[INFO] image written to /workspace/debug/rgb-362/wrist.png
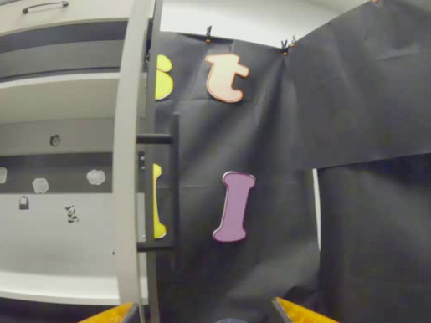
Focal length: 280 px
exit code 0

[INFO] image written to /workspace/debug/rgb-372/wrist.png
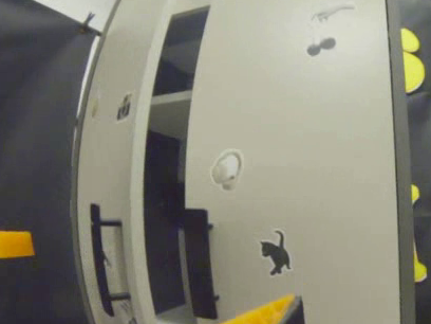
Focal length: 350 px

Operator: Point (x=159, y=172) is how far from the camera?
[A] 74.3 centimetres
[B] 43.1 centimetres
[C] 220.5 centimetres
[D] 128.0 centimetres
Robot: [A]
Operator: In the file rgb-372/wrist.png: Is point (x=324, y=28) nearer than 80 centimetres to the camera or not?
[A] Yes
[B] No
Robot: [A]
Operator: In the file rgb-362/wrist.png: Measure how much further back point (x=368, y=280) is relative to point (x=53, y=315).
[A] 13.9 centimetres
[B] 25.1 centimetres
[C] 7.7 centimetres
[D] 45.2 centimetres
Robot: [A]
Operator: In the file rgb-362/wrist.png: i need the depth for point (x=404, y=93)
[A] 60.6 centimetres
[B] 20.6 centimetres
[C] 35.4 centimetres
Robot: [A]
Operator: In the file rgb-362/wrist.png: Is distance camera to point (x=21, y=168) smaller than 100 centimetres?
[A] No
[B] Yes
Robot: [B]
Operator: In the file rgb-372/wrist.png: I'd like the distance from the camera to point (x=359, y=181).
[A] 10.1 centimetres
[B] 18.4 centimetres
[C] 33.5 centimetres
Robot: [C]
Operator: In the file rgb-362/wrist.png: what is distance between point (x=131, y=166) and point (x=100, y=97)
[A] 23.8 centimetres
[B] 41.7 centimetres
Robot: [B]
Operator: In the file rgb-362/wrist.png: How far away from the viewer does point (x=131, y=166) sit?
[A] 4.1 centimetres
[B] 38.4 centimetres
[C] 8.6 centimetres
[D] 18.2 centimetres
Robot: [D]
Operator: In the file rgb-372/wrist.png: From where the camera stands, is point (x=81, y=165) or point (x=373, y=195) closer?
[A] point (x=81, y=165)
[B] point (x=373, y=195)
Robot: [B]
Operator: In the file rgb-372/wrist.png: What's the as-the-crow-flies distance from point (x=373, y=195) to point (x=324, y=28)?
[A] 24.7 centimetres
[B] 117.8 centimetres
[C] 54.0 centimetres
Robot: [A]
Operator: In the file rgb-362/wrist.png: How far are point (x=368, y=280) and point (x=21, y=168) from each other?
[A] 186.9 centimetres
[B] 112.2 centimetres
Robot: [B]
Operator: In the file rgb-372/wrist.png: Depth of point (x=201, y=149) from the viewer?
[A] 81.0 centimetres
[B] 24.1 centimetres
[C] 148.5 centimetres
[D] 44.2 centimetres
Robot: [D]
